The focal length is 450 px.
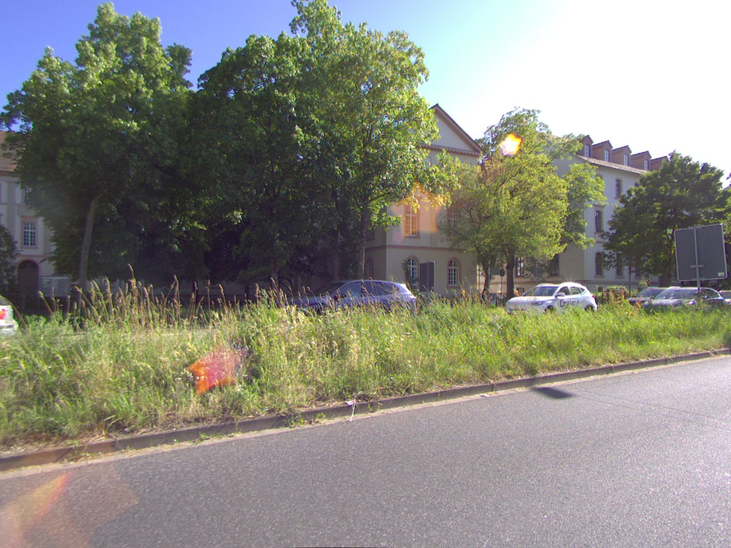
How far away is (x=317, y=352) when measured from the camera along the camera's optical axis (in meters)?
5.98

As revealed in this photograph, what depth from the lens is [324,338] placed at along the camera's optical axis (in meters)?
6.48

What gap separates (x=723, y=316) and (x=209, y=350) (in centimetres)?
1286

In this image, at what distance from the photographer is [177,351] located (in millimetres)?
5082

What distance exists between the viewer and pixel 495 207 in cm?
3352

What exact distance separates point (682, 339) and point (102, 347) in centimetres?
1092

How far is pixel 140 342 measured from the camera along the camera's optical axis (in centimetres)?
528

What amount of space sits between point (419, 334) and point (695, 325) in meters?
8.26

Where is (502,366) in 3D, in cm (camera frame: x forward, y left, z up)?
(691, -206, -133)

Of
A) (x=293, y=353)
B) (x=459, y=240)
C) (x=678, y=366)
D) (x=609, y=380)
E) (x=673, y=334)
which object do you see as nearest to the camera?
(x=293, y=353)

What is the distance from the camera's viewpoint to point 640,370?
7893mm

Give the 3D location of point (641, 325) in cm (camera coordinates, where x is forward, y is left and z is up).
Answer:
(992, -585, -105)

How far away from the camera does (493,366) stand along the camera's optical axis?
6.71m

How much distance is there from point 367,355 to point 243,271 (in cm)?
2992

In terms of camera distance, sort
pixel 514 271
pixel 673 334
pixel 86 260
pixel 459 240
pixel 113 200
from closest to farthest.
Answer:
pixel 673 334, pixel 113 200, pixel 86 260, pixel 459 240, pixel 514 271

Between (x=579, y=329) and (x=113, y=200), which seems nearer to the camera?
(x=579, y=329)

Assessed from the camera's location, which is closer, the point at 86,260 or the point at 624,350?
the point at 624,350

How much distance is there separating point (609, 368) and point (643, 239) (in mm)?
29206

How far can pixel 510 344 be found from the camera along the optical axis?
25.4ft

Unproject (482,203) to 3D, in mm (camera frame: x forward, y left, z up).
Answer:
(32464, -8224, 4788)

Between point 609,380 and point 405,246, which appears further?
point 405,246

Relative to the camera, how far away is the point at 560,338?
26.9ft

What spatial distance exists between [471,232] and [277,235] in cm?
1467
